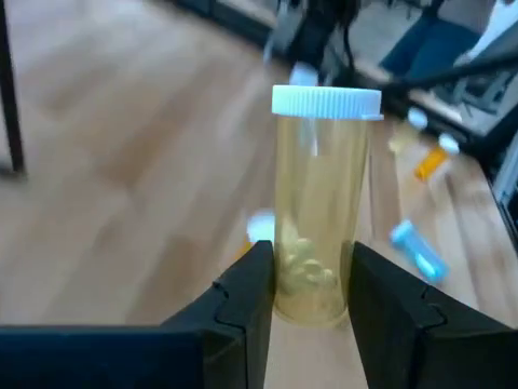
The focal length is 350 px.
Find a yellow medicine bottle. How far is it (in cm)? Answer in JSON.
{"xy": [319, 195], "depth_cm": 9.0}
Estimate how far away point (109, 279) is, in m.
0.227
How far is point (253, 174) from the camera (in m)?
0.350
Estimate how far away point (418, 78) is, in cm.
54.8
